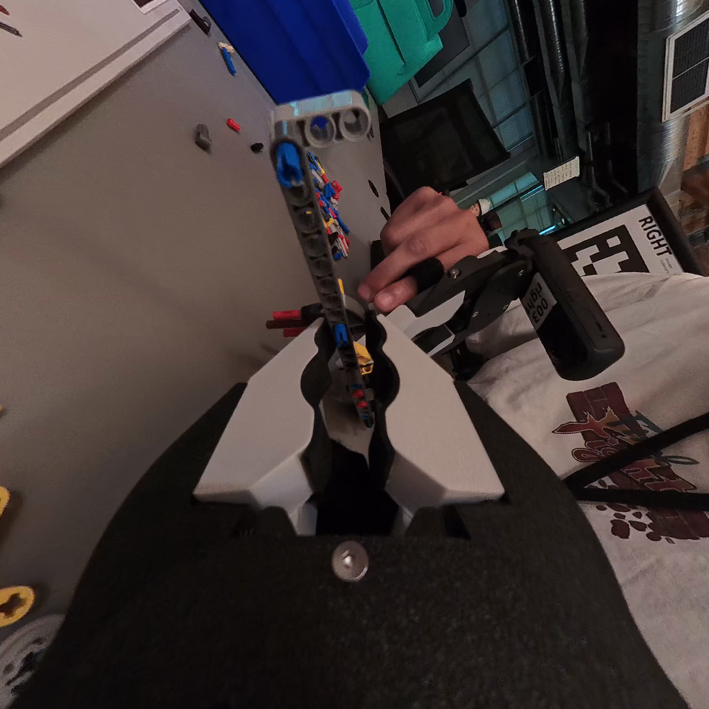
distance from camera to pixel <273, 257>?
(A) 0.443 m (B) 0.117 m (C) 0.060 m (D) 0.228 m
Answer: D
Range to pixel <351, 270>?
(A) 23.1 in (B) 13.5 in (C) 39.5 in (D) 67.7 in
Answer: B
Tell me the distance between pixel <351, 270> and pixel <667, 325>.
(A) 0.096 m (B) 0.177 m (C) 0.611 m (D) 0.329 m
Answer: D
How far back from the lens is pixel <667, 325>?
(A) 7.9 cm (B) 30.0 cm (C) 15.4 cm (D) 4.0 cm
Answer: B
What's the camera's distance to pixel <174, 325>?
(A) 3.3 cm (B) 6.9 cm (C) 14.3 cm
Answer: C
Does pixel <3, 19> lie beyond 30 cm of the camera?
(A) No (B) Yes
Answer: A
